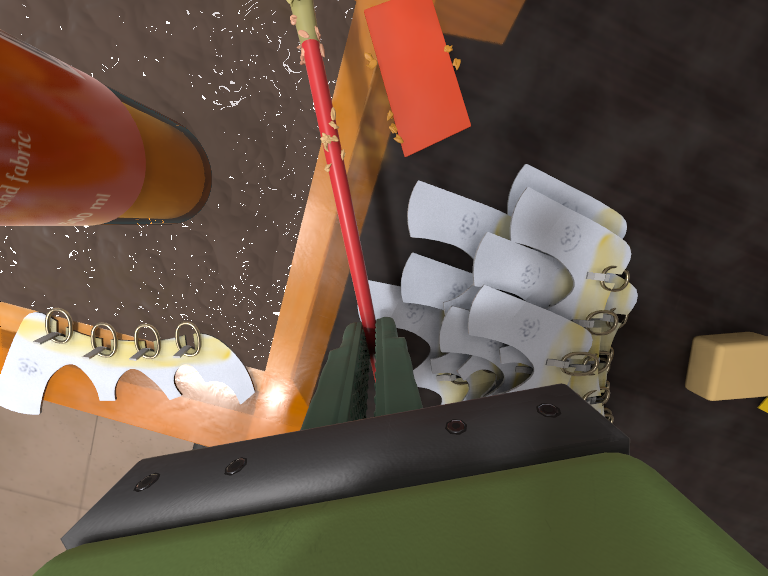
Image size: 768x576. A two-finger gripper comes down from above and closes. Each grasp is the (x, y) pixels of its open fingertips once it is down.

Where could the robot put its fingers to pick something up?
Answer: [[100, 362], [105, 334]]

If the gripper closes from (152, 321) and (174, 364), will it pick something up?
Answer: No

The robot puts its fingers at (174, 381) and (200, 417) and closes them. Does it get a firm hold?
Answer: No

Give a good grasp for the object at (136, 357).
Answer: [[129, 347], [165, 346]]

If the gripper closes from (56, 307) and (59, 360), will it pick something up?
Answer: Yes

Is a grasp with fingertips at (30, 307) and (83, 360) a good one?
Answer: Yes

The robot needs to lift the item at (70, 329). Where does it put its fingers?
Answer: [[27, 326], [87, 341]]

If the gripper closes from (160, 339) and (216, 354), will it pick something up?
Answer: Yes

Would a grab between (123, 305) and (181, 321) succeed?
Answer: No

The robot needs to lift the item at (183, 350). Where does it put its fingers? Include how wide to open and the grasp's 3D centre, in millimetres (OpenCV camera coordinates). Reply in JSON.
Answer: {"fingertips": [[167, 356], [203, 331]], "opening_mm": 38, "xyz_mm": [-158, 45, 224]}

